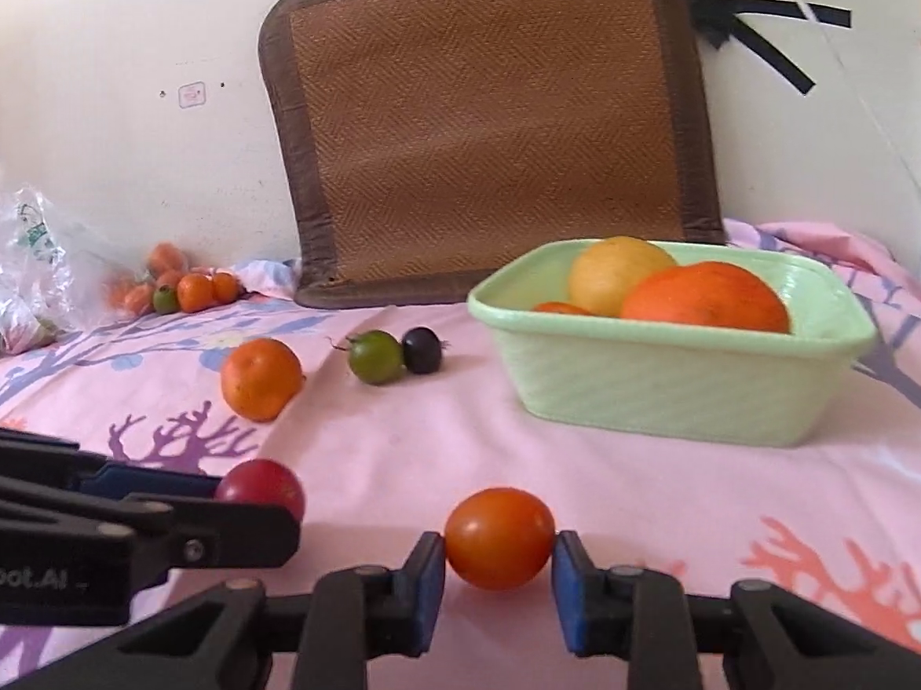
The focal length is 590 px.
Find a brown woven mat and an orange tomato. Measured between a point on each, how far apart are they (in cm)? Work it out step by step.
Brown woven mat: pixel (493, 107), depth ≈ 46.1 cm
Orange tomato: pixel (500, 538), depth ≈ 13.1 cm
Difference across the image ≈ 28.9 cm
Depth difference = 46.1 − 13.1 = 33.0 cm
Straight-line distance = √(difference across the image² + depth difference²) = √(28.9² + 33.0²) = 43.9 cm
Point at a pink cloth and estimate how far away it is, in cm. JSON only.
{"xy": [744, 484], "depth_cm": 20.4}
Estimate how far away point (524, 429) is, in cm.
25.0
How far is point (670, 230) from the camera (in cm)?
48.9
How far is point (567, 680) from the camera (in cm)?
13.9
